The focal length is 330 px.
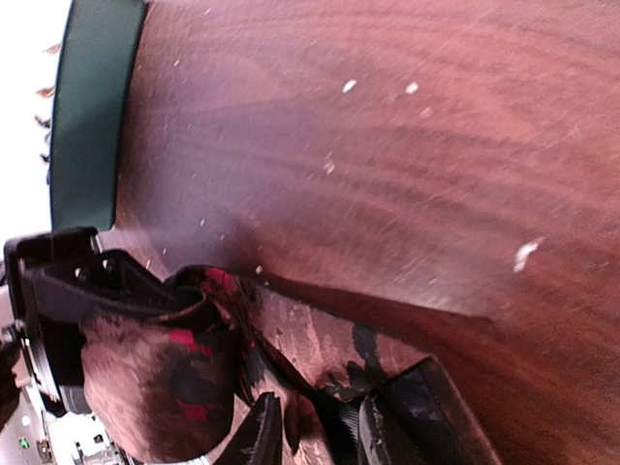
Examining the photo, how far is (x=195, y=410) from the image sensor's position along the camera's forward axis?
0.351 feet

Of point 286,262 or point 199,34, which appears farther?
point 199,34

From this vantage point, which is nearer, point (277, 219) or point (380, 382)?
point (380, 382)

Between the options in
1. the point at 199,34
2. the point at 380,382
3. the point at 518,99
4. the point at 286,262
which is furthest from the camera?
the point at 199,34

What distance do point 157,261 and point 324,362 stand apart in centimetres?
18.7

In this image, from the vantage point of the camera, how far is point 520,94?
5.8 centimetres

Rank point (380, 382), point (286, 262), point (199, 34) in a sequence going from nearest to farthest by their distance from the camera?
point (380, 382) < point (286, 262) < point (199, 34)

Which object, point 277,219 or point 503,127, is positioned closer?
point 503,127

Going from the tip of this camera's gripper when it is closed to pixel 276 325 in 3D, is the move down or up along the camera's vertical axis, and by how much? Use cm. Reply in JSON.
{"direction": "up", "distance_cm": 2.2}

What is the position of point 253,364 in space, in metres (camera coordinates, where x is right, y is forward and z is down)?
(-0.023, 0.114, 0.050)

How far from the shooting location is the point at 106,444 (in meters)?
2.36

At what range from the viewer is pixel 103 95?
0.28 metres

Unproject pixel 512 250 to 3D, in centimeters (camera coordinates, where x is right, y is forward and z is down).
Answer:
(4.3, 6.3, 0.4)

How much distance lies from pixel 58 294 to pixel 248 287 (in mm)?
86

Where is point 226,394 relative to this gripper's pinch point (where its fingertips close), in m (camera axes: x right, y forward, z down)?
(-0.037, 0.024, 0.011)

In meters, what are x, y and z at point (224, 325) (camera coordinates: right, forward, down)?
(-0.036, 0.125, 0.038)

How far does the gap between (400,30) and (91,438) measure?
3903 millimetres

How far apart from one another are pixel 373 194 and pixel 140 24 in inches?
13.14

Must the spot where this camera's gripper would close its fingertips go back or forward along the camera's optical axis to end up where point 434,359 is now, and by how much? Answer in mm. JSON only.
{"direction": "back", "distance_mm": 20}

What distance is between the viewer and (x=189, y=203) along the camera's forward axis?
17.8 cm

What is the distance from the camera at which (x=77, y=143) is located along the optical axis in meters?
0.28

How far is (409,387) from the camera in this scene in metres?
0.07

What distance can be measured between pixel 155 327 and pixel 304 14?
126 mm

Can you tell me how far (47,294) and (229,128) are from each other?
11.2 centimetres

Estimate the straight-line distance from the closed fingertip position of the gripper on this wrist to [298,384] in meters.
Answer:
0.01

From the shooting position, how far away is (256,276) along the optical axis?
13.3 centimetres

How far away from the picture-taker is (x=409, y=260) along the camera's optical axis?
3.24 inches
